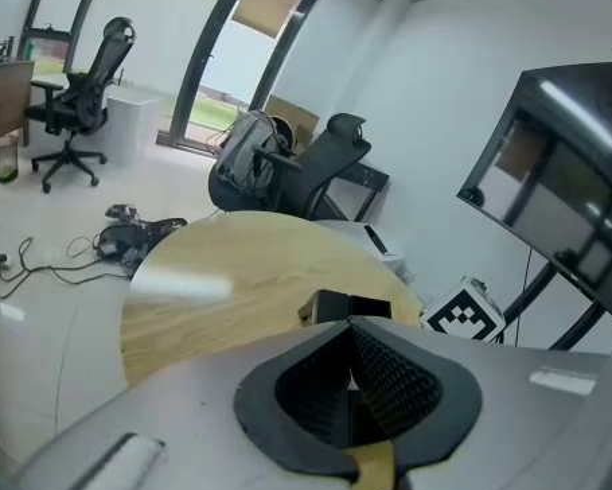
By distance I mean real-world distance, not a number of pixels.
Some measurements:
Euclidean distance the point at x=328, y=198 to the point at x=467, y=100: 1.314 m
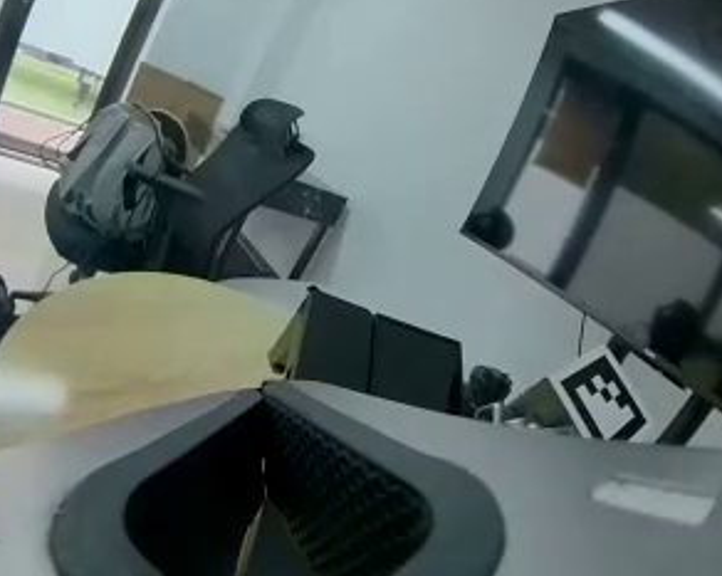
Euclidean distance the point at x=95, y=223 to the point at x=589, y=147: 1.233 m
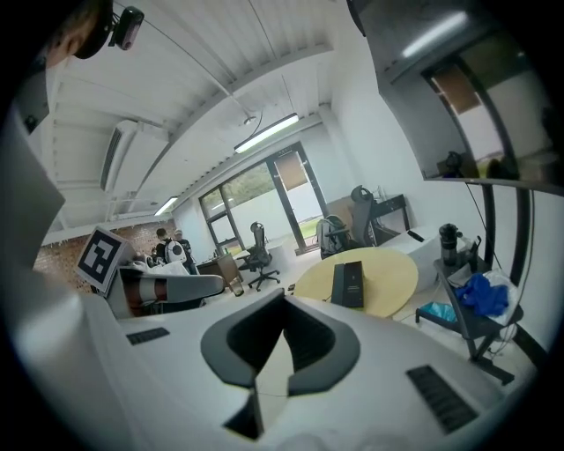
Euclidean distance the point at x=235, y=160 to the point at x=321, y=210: 2.223 m
